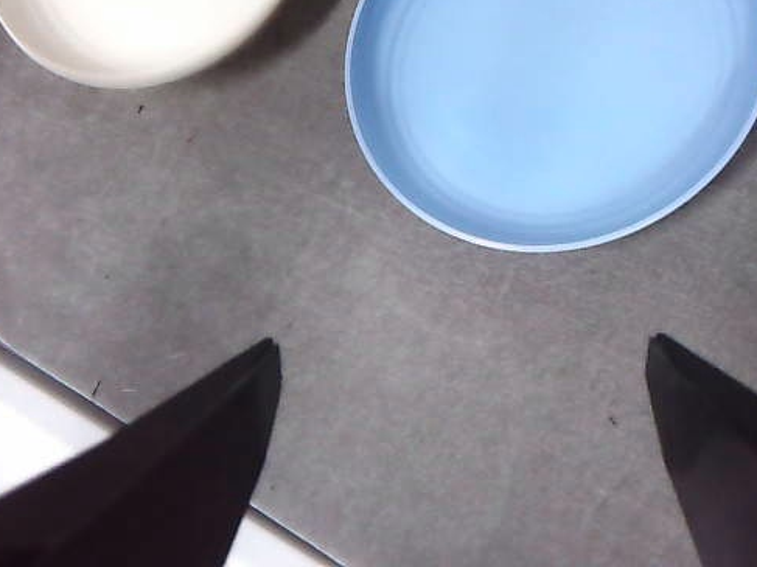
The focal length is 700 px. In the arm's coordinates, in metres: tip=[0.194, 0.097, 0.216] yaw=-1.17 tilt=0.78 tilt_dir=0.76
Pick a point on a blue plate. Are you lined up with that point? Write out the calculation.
Blue plate: at (563, 39)
Going straight down, the gripper lands at: (613, 412)
Error right in the picture ≈ -0.011 m
Error up in the picture ≈ 0.175 m
Picture right, in the arm's axes = (cos(yaw), sin(yaw)) = (cos(-1.17), sin(-1.17)) = (0.390, -0.921)
Picture up, in the arm's axes = (-sin(yaw), cos(yaw)) = (0.921, 0.390)
Move = error right * picture right + error up * picture up = -0.011 * (0.390, -0.921) + 0.175 * (0.921, 0.390) = (0.157, 0.078) m
Target = tip + move = (0.194, 0.097) + (0.157, 0.078) = (0.351, 0.175) m
Distance to move = sqrt(0.157^2 + 0.078^2) = 0.175 m
Lined up (within 0.02 m)? 0.175 >= 0.02, so no
